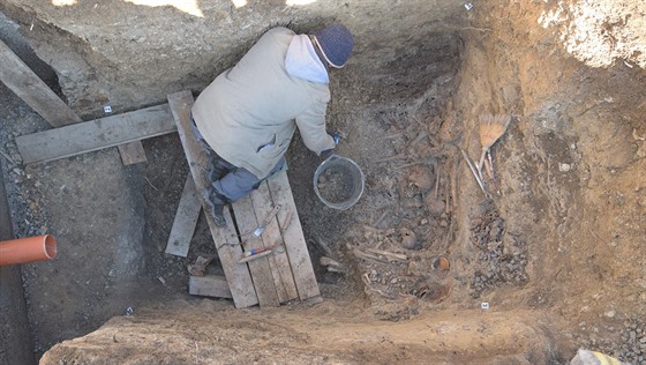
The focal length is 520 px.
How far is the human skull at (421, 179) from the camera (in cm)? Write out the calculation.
Edges: (422, 164), (422, 192)
Real size ≈ 25.1 cm
Size in the image = 192 − 164 = 28 px
Distance = focal length × real size / size in the image = 520 × 25.1 / 28 = 466.1 cm
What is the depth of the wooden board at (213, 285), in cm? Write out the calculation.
Edges: (188, 283), (229, 287)
Real size ≈ 34.7 cm
Size in the image = √((229 − 188)² + (287 − 283)²) = 41 px
Distance = focal length × real size / size in the image = 520 × 34.7 / 41 = 440.1 cm
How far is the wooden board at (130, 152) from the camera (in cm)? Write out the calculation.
Edges: (120, 156), (144, 150)
Real size ≈ 20.9 cm
Size in the image = √((144 − 120)² + (156 − 150)²) = 25 px
Distance = focal length × real size / size in the image = 520 × 20.9 / 25 = 434.7 cm
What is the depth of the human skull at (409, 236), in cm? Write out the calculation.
Edges: (408, 228), (408, 249)
Real size ≈ 17.8 cm
Size in the image = 249 − 228 = 21 px
Distance = focal length × real size / size in the image = 520 × 17.8 / 21 = 440.8 cm
